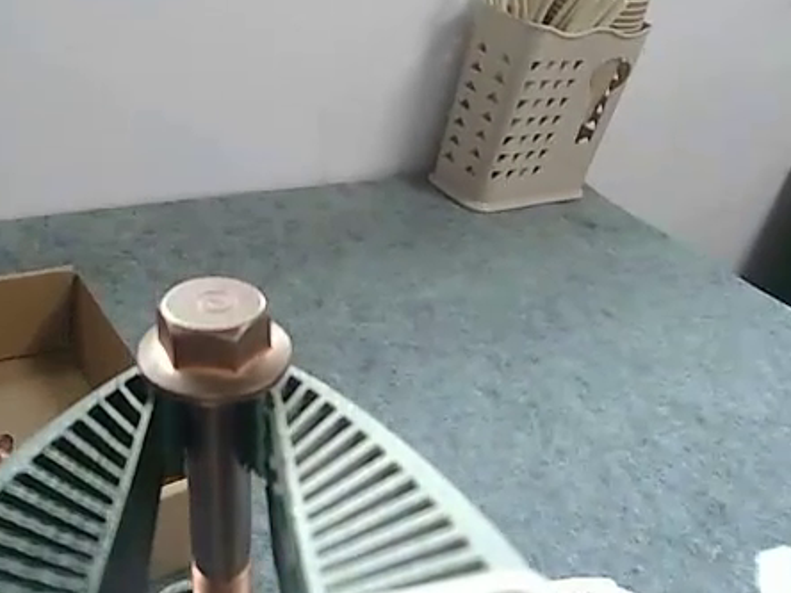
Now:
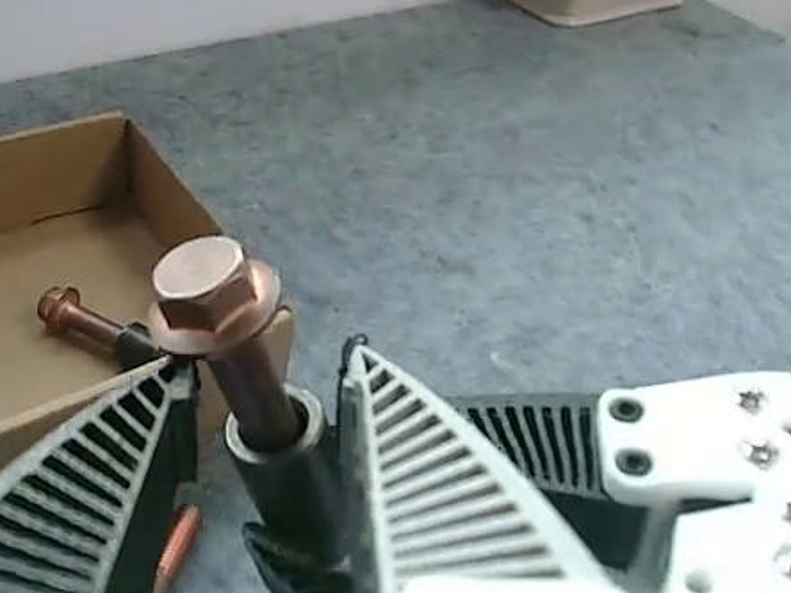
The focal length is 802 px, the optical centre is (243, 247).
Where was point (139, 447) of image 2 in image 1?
on the gripper
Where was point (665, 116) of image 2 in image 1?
[564, 301]
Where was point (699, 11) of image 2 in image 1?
[596, 206]
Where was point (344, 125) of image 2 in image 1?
[276, 289]
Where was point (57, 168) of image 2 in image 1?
[4, 315]
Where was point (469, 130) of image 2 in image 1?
[390, 302]
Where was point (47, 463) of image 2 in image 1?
on the gripper
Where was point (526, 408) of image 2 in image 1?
hidden
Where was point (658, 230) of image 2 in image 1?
[555, 408]
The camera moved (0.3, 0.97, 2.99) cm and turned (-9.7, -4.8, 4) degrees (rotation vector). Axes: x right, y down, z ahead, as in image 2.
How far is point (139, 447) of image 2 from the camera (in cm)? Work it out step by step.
In image 1: it moves with the camera, so can't triangulate
Estimated depth ≈ 10.9 cm
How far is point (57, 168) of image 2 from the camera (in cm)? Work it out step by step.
In image 1: (4, 315)
Lens distortion: small
Corrected for the turn = (4, 315) rotated by (9.7, 4.8, -4) degrees = (76, 193)
Parallax in y = 193 - 168 = 25 px
Pixels from centre = 193 - 247 = -54 px
Depth = (focal length × move down - pixels from centre × move ahead) / parallax = (802 × 0.97 - (-54) × 2.99) / 25 = (777.94 - (-161.46)) / 25 = 939.4 / 25 = 37.6 cm
